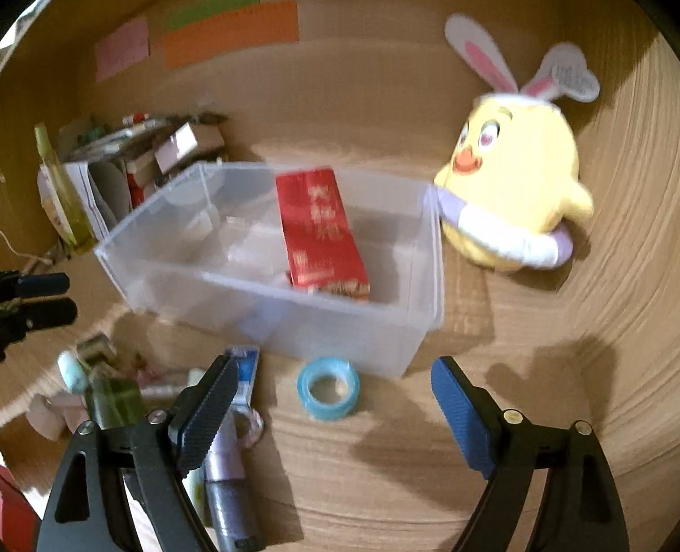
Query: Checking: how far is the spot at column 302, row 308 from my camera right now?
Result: 0.139 meters
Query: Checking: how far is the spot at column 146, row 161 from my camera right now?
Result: 0.283 meters
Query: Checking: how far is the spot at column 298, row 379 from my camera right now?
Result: 0.162 meters
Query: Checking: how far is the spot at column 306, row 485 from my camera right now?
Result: 0.126 meters
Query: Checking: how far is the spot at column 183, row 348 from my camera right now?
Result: 0.191 meters
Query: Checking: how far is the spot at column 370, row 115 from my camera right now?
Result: 0.300 meters
